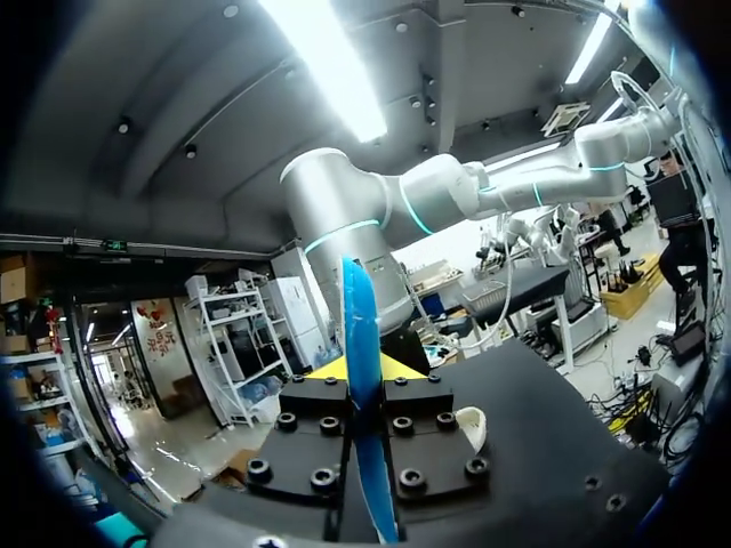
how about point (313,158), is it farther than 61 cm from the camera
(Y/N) N.
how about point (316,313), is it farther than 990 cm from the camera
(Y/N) N.
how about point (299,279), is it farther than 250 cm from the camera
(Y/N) Y.
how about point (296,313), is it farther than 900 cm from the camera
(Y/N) N.
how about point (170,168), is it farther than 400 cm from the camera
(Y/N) N.
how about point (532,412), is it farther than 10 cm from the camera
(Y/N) Y.
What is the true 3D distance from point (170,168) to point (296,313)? Close to 327 cm.
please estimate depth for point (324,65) Close to 114 cm.
